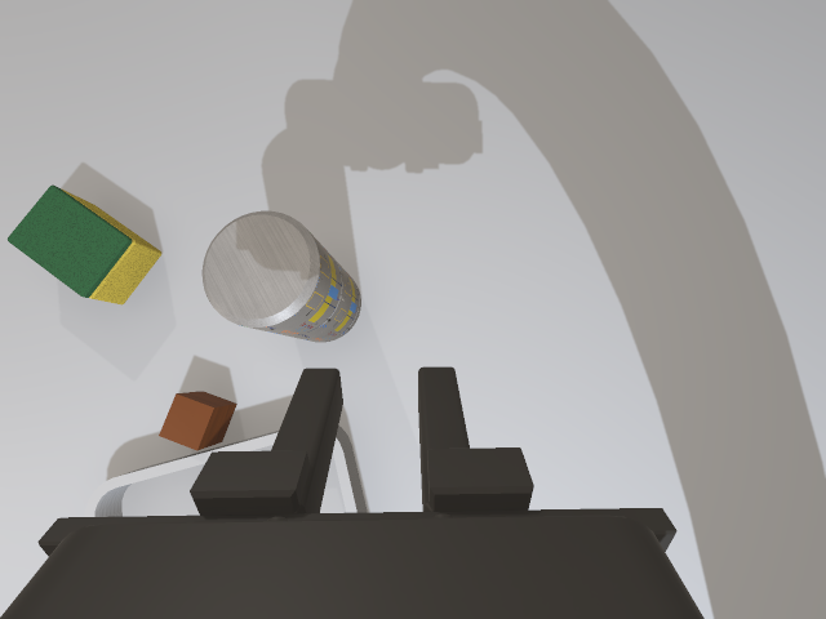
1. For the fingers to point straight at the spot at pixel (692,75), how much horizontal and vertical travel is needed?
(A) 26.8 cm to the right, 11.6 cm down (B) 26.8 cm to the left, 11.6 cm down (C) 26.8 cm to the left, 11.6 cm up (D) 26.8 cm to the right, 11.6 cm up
D
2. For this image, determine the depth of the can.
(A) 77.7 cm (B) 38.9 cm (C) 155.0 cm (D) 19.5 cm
D
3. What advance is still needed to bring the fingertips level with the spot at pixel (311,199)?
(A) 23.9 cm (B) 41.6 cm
A
